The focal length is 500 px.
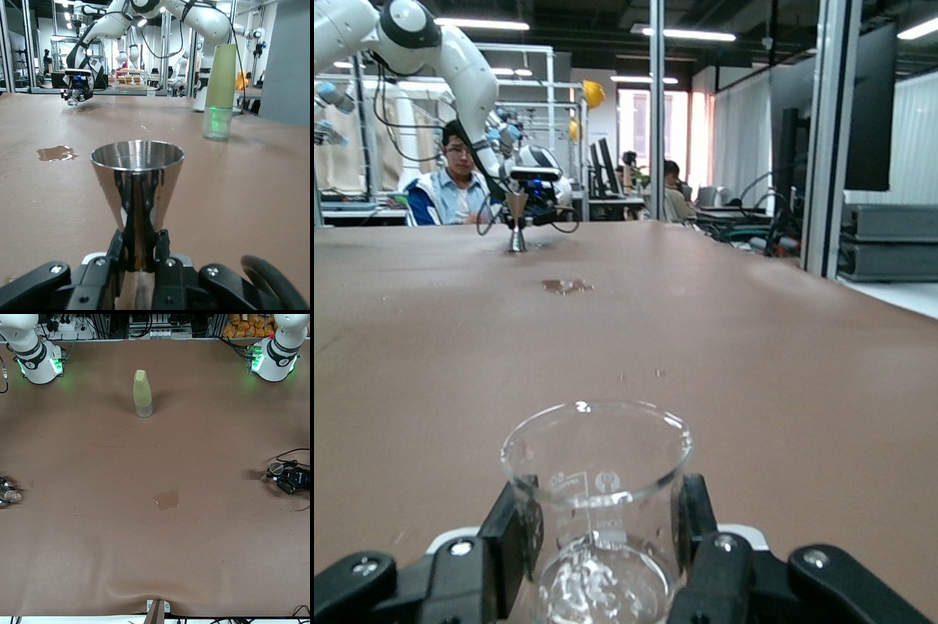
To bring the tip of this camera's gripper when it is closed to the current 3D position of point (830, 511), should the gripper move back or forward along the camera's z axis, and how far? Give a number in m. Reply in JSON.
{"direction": "forward", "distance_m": 0.065}

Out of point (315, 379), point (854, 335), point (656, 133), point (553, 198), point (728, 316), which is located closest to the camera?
point (315, 379)

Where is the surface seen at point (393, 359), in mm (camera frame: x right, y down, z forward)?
(-198, 41, 433)

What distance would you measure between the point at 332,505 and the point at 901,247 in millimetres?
820

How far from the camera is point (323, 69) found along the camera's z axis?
1.07m

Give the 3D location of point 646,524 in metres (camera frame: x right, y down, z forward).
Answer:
(0.005, 0.053, 0.125)

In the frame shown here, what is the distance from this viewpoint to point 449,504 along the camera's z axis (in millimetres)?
239

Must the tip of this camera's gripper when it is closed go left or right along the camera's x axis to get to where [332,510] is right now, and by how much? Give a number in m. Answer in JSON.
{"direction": "left", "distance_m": 0.131}

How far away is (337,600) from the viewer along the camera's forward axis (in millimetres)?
97

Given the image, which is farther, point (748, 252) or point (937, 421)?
point (748, 252)

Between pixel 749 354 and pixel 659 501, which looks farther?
pixel 749 354

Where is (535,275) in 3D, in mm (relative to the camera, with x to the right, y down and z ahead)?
(-145, -59, 814)

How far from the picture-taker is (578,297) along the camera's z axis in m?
0.66

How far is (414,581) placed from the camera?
11.0cm

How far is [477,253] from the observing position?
105.5 cm

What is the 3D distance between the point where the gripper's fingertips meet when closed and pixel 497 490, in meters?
0.11

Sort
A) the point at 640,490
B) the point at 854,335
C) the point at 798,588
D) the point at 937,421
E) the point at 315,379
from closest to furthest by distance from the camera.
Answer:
the point at 798,588, the point at 640,490, the point at 937,421, the point at 315,379, the point at 854,335

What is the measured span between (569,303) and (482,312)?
0.342ft

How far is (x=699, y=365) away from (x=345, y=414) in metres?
0.26

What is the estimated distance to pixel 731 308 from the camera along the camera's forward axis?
0.59 metres

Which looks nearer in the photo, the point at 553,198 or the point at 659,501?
the point at 659,501

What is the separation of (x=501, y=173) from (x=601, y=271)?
396 mm

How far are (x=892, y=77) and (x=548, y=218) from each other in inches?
29.09

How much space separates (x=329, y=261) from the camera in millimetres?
979

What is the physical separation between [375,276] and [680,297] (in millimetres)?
504

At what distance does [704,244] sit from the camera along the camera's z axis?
1180 millimetres

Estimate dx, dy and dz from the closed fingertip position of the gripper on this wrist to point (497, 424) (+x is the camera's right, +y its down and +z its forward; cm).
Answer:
(-7.4, 1.0, 15.3)
